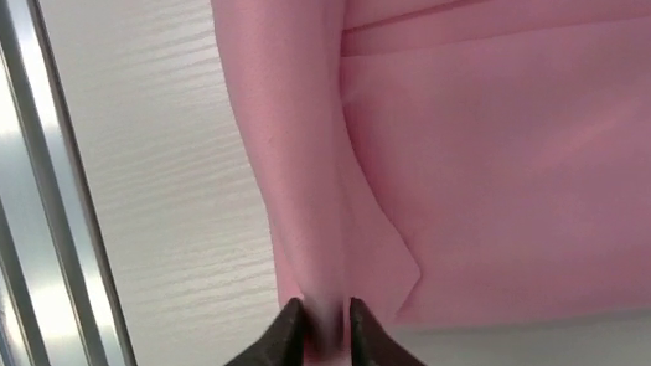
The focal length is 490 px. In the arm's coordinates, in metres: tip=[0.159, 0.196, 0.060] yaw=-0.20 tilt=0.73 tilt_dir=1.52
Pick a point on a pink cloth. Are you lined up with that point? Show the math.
Pink cloth: at (486, 130)
Spot straight below the gripper: (325, 314)
Gap right in the picture ≈ 0.054 m
Gap up in the picture ≈ 0.059 m
Picture right, in the arm's axes = (cos(yaw), sin(yaw)) = (cos(-0.20), sin(-0.20)) = (0.980, -0.199)
Picture up, in the arm's axes = (-sin(yaw), cos(yaw)) = (0.199, 0.980)
Move = gap right * picture right + gap up * picture up = 0.054 * (0.980, -0.199) + 0.059 * (0.199, 0.980) = (0.065, 0.047) m
New position = tip + move = (0.159, 0.196) + (0.065, 0.047) = (0.224, 0.243) m
Distance to move = sqrt(0.065^2 + 0.047^2) = 0.080 m
Lined up (within 0.02 m)? 0.080 >= 0.02, so no
